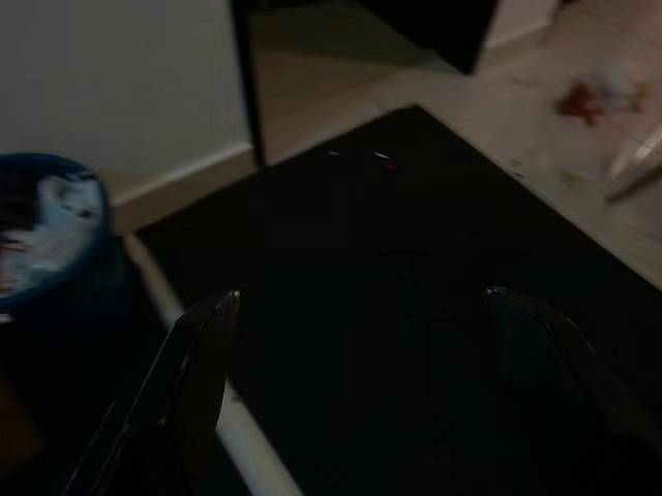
How far is it from pixel [194, 283] over to pixel [598, 275]?
(A) 34.2 inches (B) 59.2 inches
A
Which is nearer in depth, pixel [238, 404] or pixel [582, 267]?
(A) pixel [238, 404] (B) pixel [582, 267]
A
Which one is farther, camera-wise: pixel [212, 32] or pixel [598, 275]?
(A) pixel [598, 275] (B) pixel [212, 32]
A
